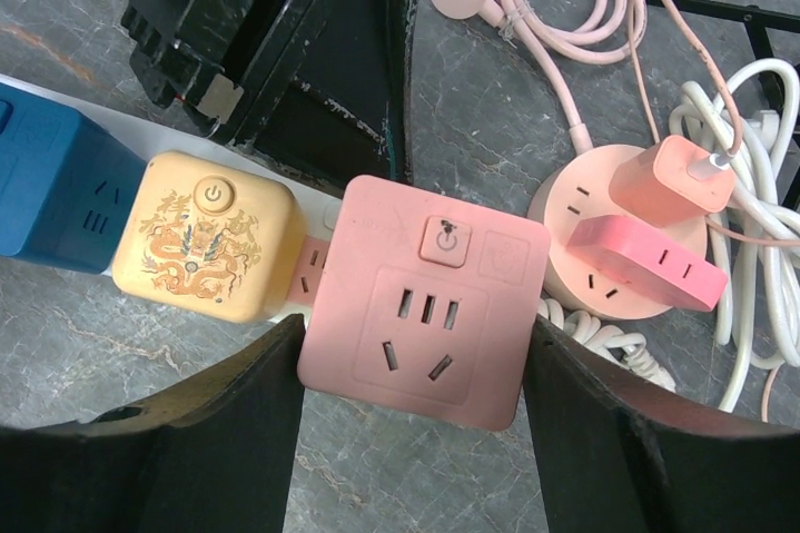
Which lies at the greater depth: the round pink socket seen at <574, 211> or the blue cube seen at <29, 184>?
The round pink socket
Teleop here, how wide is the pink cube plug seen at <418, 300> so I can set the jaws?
0.057 m
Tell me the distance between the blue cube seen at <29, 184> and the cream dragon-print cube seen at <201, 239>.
0.062 m
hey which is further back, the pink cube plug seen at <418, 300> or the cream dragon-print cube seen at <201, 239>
The cream dragon-print cube
